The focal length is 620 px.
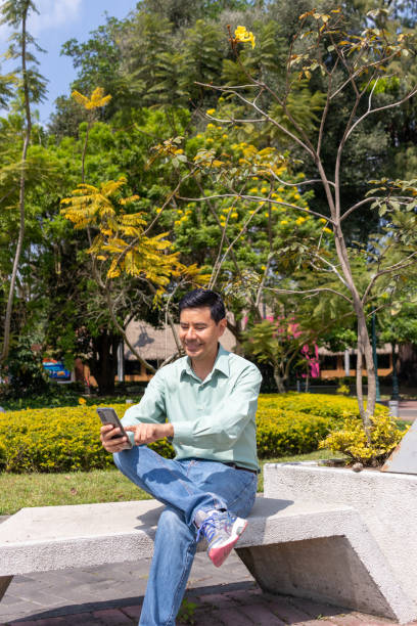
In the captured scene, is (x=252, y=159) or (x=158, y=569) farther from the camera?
(x=252, y=159)

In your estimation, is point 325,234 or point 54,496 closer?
point 54,496

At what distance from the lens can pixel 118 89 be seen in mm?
11875

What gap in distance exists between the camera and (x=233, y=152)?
1416cm

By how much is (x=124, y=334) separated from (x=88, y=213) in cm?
253

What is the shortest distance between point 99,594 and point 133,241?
605 centimetres

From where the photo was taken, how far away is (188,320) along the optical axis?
3.25m

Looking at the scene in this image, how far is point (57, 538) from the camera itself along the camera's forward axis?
271 centimetres

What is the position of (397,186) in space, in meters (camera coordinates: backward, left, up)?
(-5.43, -1.66, 1.11)

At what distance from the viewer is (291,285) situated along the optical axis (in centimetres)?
1235

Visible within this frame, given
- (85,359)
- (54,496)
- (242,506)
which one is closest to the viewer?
(242,506)

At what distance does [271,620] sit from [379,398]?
2222 centimetres

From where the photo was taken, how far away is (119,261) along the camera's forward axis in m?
9.44

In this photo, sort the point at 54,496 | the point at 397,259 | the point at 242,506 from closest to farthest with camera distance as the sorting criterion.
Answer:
the point at 242,506, the point at 54,496, the point at 397,259

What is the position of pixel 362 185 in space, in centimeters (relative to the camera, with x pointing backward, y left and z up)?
(-2052, -511, 423)

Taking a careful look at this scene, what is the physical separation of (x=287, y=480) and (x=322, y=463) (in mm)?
398

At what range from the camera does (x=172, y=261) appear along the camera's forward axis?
31.2 feet

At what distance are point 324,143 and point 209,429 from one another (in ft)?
58.5

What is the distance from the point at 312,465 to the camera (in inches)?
157

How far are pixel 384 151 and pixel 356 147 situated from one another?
5.29ft

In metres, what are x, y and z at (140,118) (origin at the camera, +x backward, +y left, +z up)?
(-14.12, 1.55, 4.45)

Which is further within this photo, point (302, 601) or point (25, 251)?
point (25, 251)

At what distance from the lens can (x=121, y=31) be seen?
910 inches
